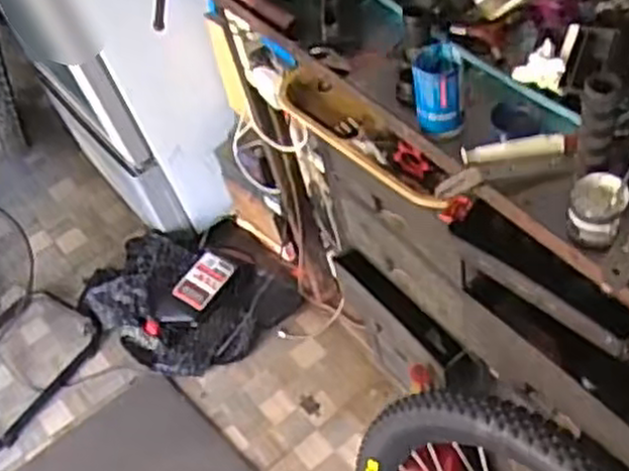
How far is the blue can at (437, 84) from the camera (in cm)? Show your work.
Opposite edges: (437, 42), (440, 139)
Physical size ≈ 10.6 cm
Size in pixels = √((440 − 437)² + (139 − 42)²) = 97 px
Focal length ≈ 770 px
Distance = focal length × physical size ÷ size in pixels = 770 × 10.6 ÷ 97 = 84.1 cm
